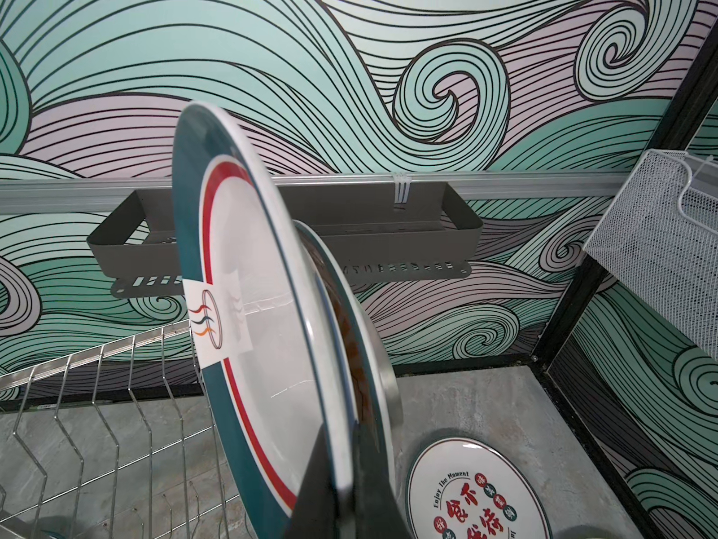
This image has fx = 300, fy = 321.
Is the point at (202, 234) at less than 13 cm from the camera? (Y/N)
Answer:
N
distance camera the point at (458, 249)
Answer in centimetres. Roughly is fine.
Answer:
33 cm
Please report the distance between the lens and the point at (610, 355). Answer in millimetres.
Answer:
572 mm
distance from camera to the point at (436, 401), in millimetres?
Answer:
595 mm
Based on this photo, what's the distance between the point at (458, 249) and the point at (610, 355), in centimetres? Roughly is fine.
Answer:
45 cm
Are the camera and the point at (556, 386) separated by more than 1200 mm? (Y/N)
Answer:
N
